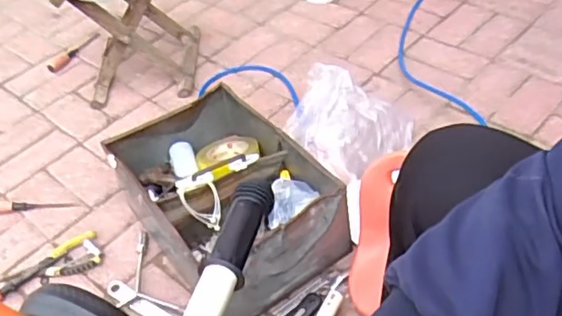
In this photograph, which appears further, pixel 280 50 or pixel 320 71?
pixel 280 50

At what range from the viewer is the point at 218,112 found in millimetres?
1200

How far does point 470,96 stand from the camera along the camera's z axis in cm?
128.3

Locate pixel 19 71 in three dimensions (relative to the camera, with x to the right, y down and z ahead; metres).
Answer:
(-0.674, -0.221, 1.549)

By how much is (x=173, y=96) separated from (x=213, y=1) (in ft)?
1.42

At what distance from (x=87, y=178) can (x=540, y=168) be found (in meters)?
1.04

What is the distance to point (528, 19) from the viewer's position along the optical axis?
1.43 m

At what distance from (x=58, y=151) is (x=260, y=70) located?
19.82 inches

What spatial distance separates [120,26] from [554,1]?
1054 millimetres

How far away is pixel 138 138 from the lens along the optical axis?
1143 millimetres

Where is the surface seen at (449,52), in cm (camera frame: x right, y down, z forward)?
(39.8, -24.9, 138.0)

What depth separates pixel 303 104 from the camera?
1.26 m

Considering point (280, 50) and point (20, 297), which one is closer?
point (20, 297)

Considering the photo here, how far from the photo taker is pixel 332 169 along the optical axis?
45.12 inches

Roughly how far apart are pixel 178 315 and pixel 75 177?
0.44m

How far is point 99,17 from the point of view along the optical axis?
4.330 ft

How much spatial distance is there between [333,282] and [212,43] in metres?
0.80

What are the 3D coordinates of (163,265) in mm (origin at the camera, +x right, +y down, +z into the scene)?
(-218, 198, 1096)

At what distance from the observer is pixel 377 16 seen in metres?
1.54

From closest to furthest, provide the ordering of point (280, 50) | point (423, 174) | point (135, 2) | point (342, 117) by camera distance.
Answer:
point (423, 174) < point (342, 117) < point (135, 2) < point (280, 50)

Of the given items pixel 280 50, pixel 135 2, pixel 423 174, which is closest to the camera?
pixel 423 174

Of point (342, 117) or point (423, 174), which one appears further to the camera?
point (342, 117)

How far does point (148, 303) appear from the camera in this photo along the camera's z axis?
101.7 cm
